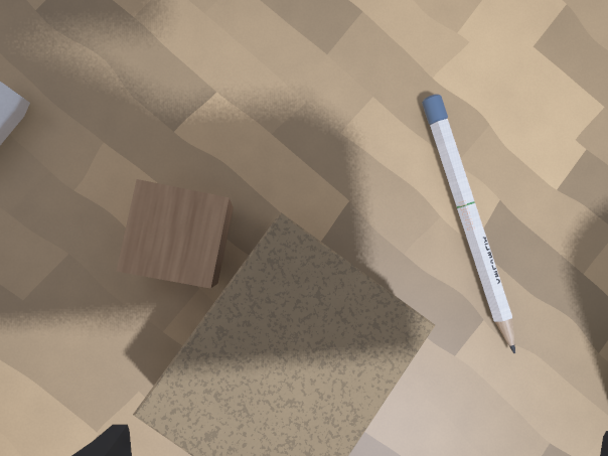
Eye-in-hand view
Q: please estimate depth for the point at column 413, row 443
Answer in cm.
A: 20.1
Q: Can you tell me whether the pencil at column 469, row 215 or the box at column 286, row 362 is closer to the camera?
A: box
Q: What's the depth of the point at column 149, row 221 in this frame (cm)?
A: 16.4
Q: I'd like to know the distance between the point at column 413, row 443 and the pencil at column 469, row 215. Answer in cm.
A: 10.2
Q: What's the range from the camera to the point at column 535, row 45 (cm)?
A: 22.0
Q: What distance is the point at column 26, row 142 from the camera at (cm)?
A: 19.3
Q: Distance, the point at column 26, row 142 to the box at column 286, row 362 (cm)?
A: 14.0
